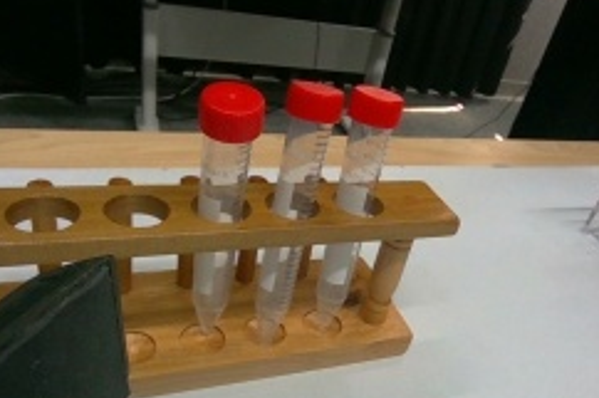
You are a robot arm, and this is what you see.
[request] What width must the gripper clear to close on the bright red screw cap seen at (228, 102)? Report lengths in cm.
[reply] Looks like 2.0 cm.
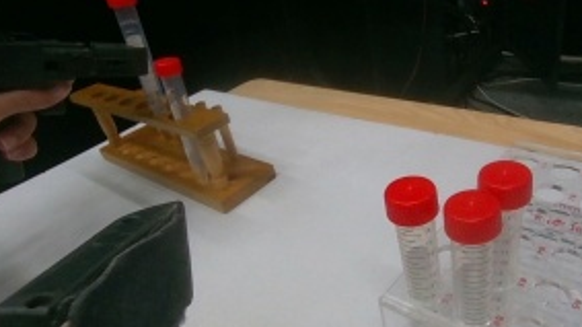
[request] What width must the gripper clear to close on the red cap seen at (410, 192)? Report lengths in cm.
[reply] Looks like 2.0 cm.
